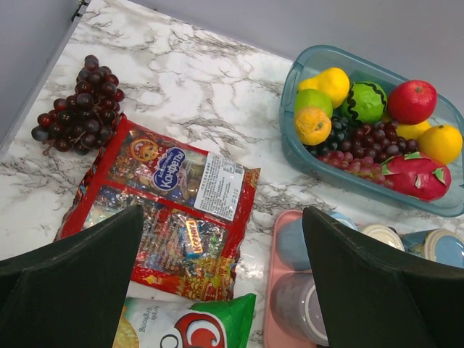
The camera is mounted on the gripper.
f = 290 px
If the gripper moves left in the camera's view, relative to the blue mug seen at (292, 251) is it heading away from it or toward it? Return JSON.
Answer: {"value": "away from it"}
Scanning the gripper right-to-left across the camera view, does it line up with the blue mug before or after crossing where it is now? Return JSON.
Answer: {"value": "before"}
